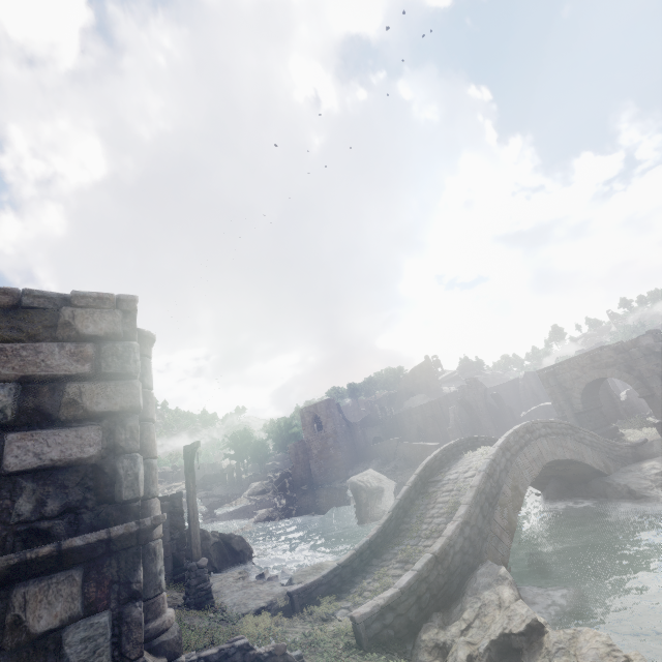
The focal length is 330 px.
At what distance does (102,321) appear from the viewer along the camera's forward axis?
5.62m

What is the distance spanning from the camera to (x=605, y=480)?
48.6ft

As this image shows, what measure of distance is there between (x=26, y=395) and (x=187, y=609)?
339 inches

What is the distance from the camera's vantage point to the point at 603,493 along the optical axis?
14773mm

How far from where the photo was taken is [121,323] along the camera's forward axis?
19.1 ft

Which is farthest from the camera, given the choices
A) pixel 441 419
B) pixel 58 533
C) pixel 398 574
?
pixel 441 419

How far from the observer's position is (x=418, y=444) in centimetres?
3875

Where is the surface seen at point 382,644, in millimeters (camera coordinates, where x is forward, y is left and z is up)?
(7504, -1161, -7117)

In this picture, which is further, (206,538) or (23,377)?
(206,538)

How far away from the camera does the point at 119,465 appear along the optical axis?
4852mm

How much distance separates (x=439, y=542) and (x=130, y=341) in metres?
9.58

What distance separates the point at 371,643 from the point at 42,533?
7.02 m

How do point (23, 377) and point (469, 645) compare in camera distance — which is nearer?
point (23, 377)

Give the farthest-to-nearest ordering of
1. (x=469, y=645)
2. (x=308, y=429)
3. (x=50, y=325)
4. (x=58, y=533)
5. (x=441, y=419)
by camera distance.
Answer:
(x=308, y=429) > (x=441, y=419) > (x=469, y=645) > (x=50, y=325) > (x=58, y=533)

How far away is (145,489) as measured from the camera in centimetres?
546

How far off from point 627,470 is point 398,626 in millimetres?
14132

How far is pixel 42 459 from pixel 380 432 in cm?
5320

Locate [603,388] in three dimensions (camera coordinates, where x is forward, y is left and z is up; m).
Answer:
(32.16, -26.48, -5.58)

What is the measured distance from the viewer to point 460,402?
36250 millimetres

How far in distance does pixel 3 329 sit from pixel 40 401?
125 centimetres

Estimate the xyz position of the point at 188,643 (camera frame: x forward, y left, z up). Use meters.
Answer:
(6.85, 2.94, -6.47)

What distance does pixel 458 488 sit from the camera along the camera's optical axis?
41.7ft

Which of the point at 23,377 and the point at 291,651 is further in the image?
the point at 291,651
